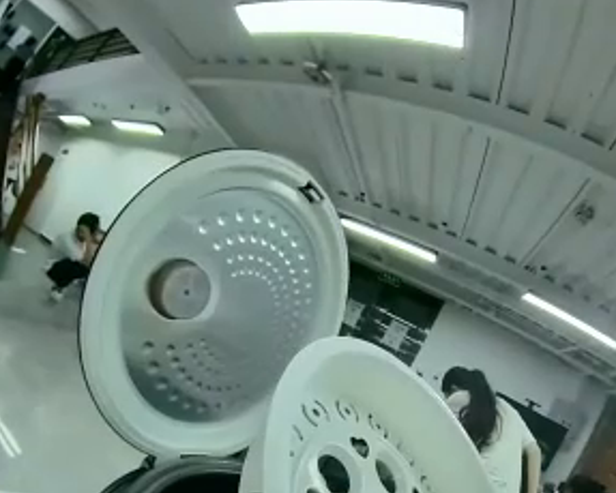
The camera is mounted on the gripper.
Point x=228, y=296 appears at a camera distance of 10.0 inches.
The distance between the lens and point x=56, y=264 is 100.4 inches.
The distance from the camera to point x=50, y=472 comes out to 38.6 inches.
Of point x=245, y=176 and point x=48, y=459, the one with the larger depth is point x=48, y=459.
As the crow flies, point x=245, y=176 to point x=228, y=296 is 3.7 inches.
Straight-line distance, point x=50, y=472 to point x=132, y=290: 64.8 inches.
Point x=125, y=344 is at a depth of 7.4 inches.
From the lens, point x=132, y=290 is about 7.5 inches away.
